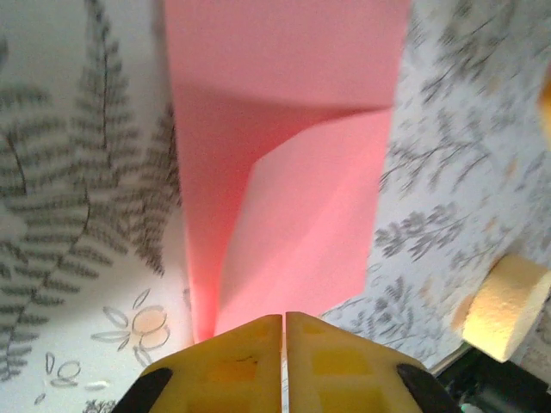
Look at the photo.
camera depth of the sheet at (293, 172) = 4.8 in
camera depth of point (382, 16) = 4.8 in
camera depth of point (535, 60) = 8.5 in
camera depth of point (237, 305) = 5.1 in
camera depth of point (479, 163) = 8.6 in
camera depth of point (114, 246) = 3.6 in
